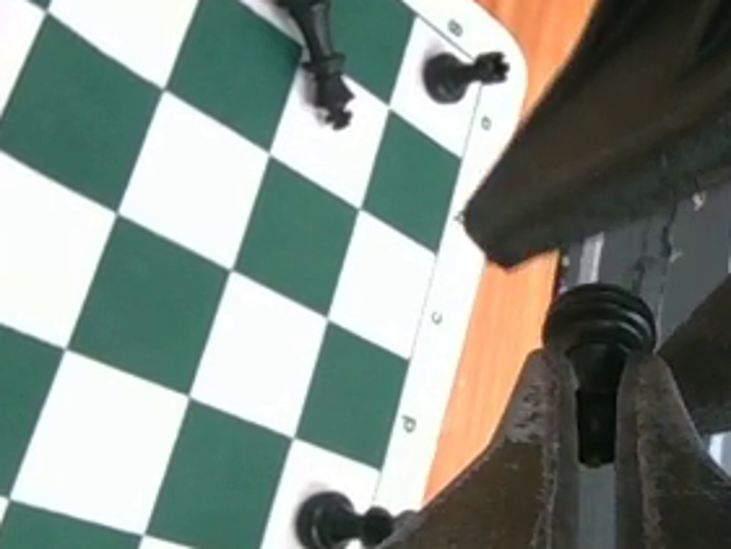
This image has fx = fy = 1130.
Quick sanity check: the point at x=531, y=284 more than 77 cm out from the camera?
nope

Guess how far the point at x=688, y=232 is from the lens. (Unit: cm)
~49.1 cm

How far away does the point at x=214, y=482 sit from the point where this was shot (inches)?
~12.7 in

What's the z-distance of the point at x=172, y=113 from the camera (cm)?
~32.1 cm

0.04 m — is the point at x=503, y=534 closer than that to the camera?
nope

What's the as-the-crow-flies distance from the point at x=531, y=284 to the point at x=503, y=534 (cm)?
~33.9 cm

